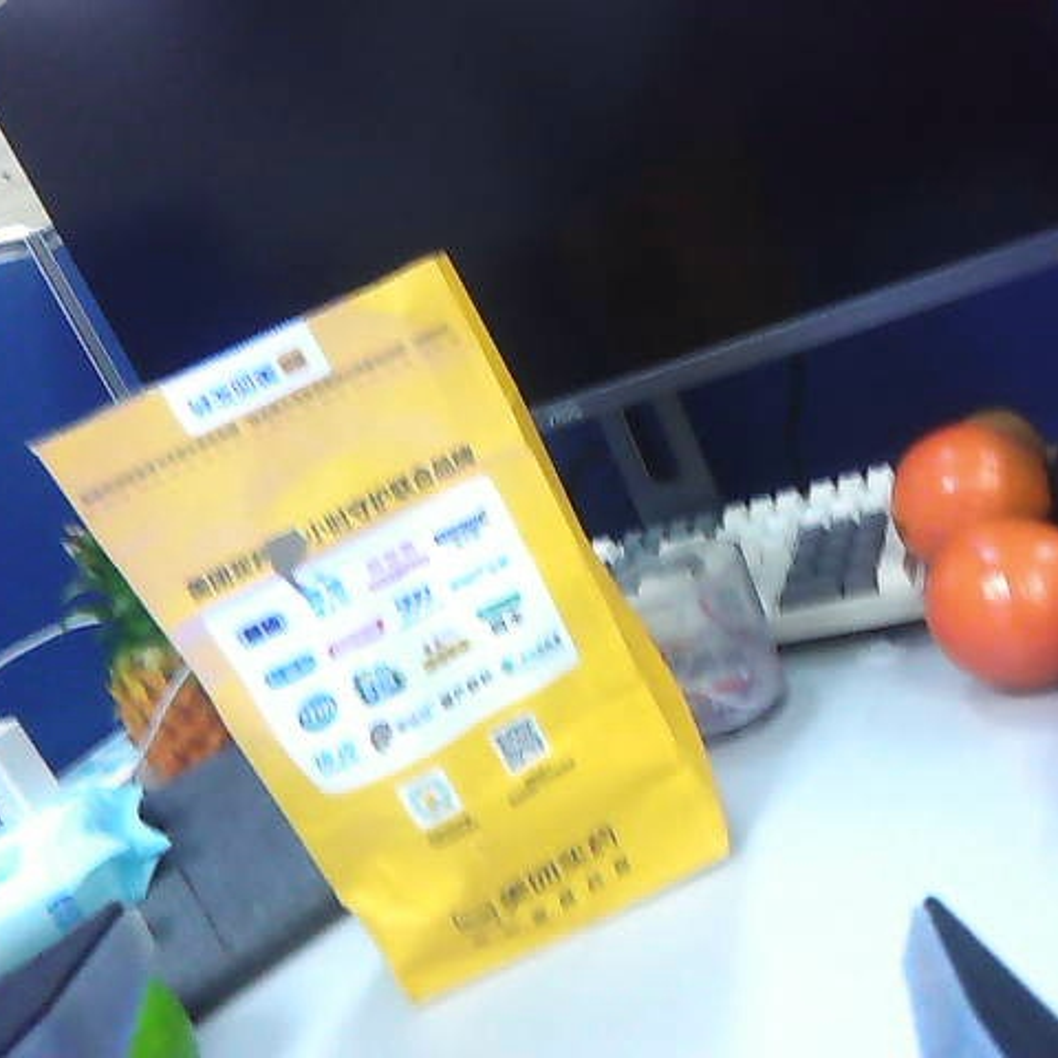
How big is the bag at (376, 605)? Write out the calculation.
True span ≈ 27.2 cm
Endpoints: (238, 347), (553, 935)
Apparent span = sqrt((553 - 238)^2 + (935 - 347)^2) = 667 px
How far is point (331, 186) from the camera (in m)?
0.60
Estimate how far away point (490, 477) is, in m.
0.38
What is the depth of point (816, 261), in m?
0.52
